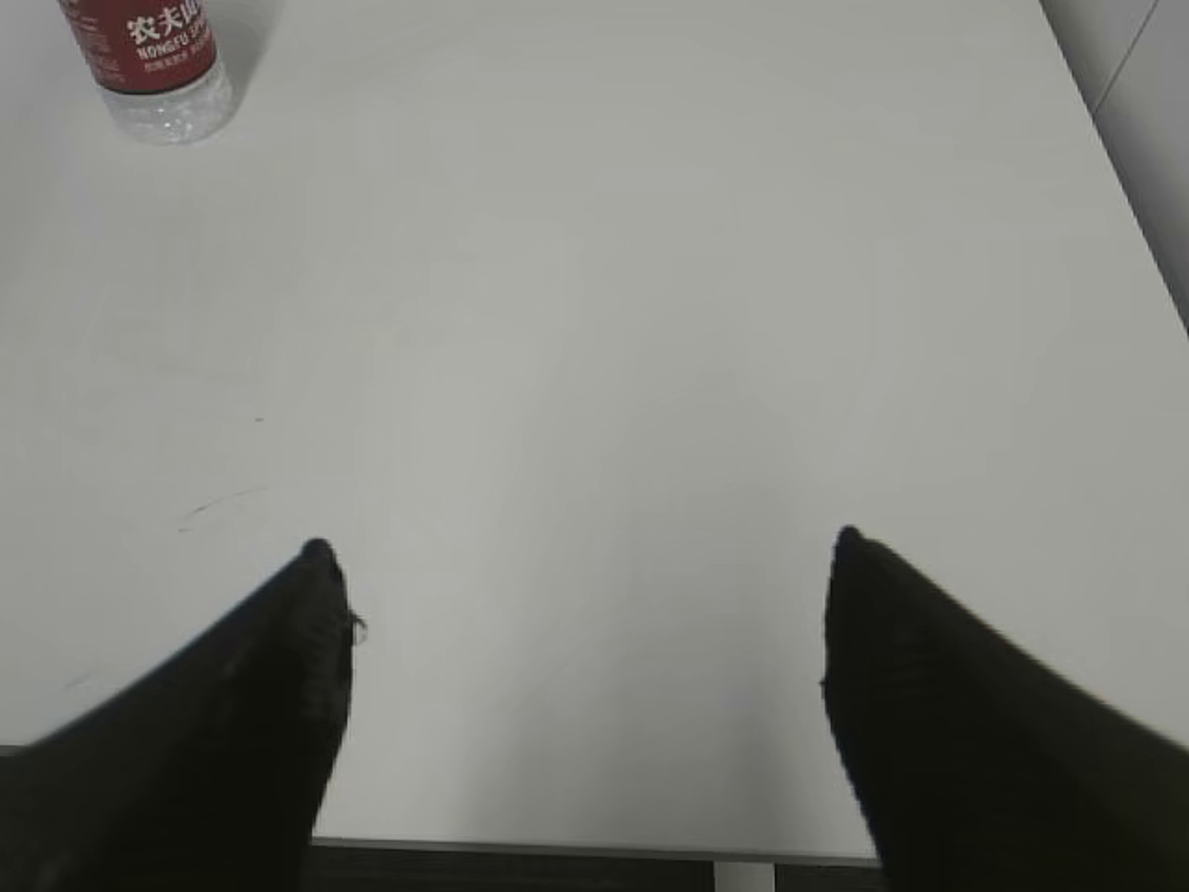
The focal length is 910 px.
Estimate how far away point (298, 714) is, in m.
0.100
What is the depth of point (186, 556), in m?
0.345
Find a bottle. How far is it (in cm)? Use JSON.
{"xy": [151, 51], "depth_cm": 43.6}
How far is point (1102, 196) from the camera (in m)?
0.469
